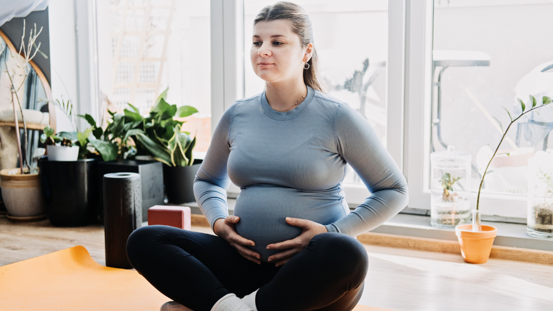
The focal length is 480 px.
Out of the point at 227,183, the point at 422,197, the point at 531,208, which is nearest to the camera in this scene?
the point at 227,183

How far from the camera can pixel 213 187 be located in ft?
5.14

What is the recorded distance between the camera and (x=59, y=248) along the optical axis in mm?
2158

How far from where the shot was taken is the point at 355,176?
2.47m

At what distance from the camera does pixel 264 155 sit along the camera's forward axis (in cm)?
133

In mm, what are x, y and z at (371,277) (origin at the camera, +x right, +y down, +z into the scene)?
(363, 464, 1830)

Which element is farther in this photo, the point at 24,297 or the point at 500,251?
the point at 500,251

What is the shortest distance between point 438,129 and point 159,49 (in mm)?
1645

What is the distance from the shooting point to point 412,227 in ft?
7.07

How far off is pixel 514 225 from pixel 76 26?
264cm

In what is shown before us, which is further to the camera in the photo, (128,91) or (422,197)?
(128,91)

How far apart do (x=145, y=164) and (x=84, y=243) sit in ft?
1.56

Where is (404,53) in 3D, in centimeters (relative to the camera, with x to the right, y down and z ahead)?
(60, -47, 223)

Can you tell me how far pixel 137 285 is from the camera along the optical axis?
178 cm

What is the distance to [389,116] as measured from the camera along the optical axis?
2281 millimetres

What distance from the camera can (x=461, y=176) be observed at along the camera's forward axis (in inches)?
82.9

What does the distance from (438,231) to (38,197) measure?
6.85 feet

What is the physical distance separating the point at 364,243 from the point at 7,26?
2.35 meters

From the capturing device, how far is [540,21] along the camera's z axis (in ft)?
6.63

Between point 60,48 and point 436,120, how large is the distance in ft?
7.15

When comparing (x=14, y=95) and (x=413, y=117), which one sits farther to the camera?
(x=14, y=95)

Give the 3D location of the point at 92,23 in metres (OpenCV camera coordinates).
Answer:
(-1.12, -0.81, 2.93)

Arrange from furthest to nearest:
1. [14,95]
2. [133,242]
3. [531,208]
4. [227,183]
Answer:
[14,95]
[531,208]
[227,183]
[133,242]
